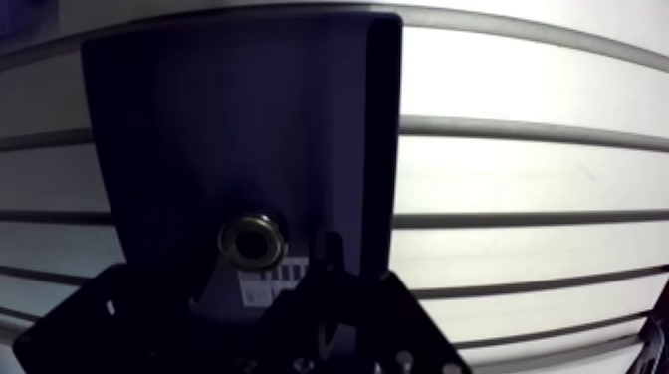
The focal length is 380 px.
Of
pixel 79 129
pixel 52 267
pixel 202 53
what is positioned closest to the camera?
pixel 202 53

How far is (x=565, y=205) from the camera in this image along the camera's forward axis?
0.614 feet

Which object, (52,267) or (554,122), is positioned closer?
(554,122)

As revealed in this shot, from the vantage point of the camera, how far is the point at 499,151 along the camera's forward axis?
174mm

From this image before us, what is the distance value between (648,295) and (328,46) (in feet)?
1.013

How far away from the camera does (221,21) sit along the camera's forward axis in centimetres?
14.4

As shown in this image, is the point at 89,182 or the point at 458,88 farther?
the point at 89,182

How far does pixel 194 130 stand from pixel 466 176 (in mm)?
130

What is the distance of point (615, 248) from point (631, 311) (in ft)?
0.290

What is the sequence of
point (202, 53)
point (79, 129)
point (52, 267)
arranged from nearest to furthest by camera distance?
point (202, 53)
point (79, 129)
point (52, 267)

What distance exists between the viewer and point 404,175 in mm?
180

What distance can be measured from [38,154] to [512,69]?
0.257 meters

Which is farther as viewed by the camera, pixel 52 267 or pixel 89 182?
pixel 52 267

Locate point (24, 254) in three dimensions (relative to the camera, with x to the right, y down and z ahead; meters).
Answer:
(-0.218, 0.041, 0.205)

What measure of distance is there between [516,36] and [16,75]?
262 mm

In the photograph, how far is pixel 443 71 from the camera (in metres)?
0.157

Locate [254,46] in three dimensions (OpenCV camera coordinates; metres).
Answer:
(-0.031, -0.062, 0.146)

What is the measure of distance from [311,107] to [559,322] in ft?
0.755

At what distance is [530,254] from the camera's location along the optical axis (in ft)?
0.663

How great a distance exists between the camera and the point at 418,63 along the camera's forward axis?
156 millimetres

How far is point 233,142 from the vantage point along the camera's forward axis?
0.537 ft

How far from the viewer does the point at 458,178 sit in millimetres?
180

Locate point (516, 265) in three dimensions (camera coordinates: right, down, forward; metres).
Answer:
(0.110, 0.040, 0.205)
